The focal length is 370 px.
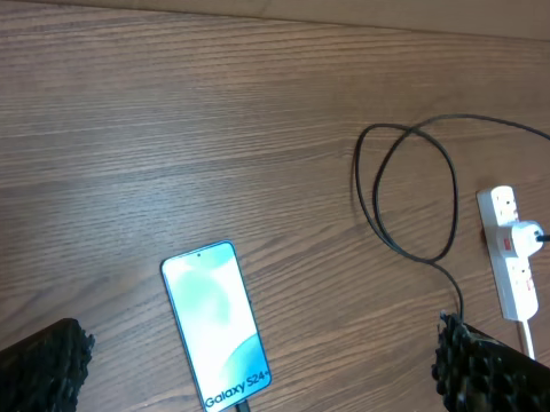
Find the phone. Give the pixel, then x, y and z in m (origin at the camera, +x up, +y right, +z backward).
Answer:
(217,326), at (-0.120, -0.057, -0.367)

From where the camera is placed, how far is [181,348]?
357 millimetres

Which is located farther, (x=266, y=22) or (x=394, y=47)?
(x=394, y=47)

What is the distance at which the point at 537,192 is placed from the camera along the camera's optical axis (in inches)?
26.49

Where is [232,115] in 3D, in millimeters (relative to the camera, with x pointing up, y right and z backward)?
(100, -47, -410)

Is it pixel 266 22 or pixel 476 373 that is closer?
pixel 476 373

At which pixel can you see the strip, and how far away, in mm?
[512,280], 569 mm

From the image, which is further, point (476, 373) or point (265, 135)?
point (265, 135)

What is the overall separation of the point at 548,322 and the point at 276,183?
0.563m

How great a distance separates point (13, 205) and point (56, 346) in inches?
11.20

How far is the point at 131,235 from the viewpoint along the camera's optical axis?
0.347 metres

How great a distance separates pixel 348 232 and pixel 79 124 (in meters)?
0.320

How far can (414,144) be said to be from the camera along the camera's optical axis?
1.761 feet

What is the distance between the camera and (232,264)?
0.380 m

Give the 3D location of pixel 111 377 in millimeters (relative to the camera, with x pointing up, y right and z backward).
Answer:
(-153, -146, -327)

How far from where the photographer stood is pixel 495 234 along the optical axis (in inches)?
22.43

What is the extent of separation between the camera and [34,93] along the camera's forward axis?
1.059 ft

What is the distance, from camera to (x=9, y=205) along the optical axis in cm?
30.5

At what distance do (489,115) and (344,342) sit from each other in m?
0.460
